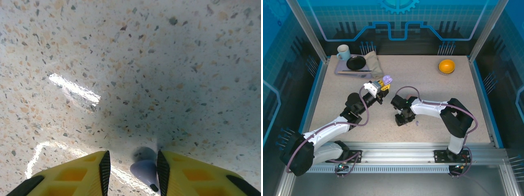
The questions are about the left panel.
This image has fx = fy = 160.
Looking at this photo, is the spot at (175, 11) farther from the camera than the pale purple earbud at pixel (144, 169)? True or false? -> False.
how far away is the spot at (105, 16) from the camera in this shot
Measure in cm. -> About 7.5 cm.
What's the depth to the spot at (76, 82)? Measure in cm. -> Estimated at 8.9 cm.
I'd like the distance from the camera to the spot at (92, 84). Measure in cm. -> Somewhere near 8.8 cm.
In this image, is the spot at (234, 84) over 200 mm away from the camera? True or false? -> False.
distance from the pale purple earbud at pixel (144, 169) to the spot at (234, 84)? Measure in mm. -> Somewhere around 65 mm.
